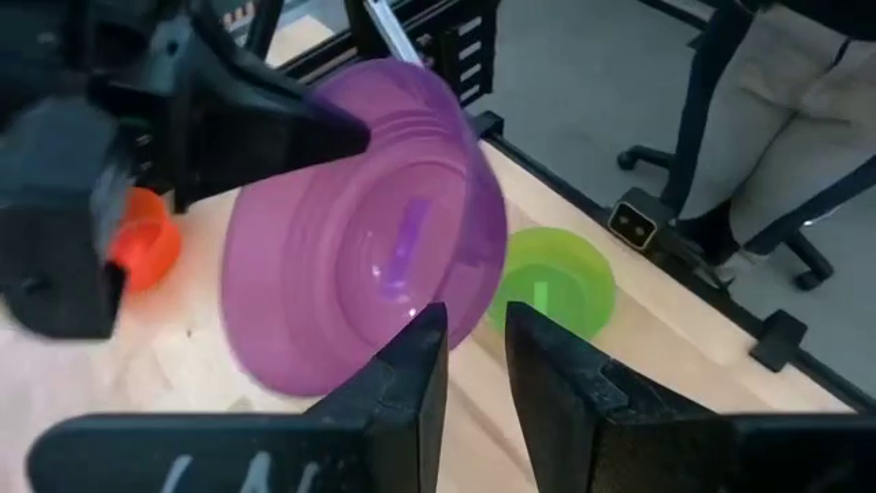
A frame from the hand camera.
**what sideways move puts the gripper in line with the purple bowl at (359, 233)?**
4.7 cm to the left

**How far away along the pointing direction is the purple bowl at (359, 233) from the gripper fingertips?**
9.1 cm

